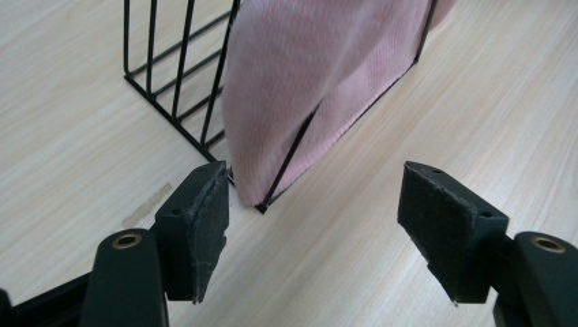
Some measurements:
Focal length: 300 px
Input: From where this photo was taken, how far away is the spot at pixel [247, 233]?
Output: Somewhere near 19.5 cm.
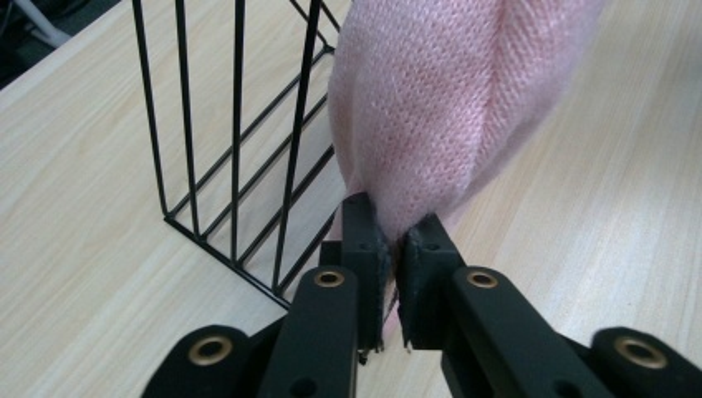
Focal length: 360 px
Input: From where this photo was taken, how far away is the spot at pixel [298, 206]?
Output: Somewhere near 24.7 cm.
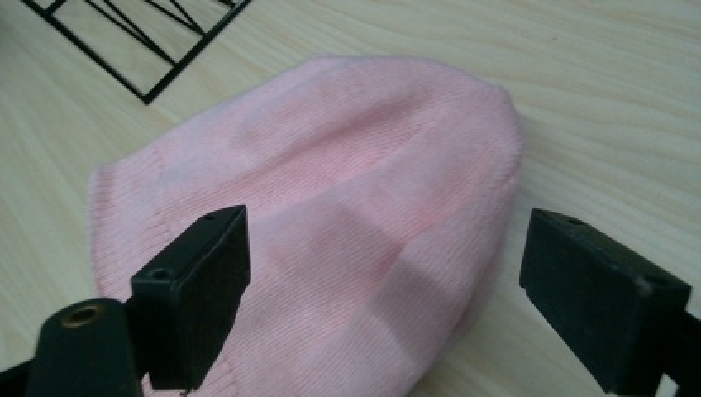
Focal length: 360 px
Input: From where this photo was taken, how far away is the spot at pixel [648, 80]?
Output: Somewhere near 17.0 cm.
